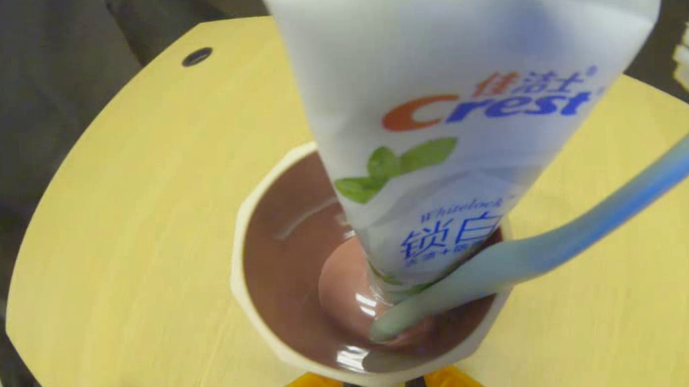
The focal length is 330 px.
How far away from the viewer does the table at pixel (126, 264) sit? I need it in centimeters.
Maybe 24.5 centimeters.
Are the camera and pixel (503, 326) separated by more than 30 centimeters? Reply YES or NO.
NO
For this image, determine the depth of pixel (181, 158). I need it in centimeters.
The depth is 29.8 centimeters.
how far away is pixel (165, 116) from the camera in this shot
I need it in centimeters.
Around 34.3 centimeters.
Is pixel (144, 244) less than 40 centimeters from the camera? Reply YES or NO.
YES
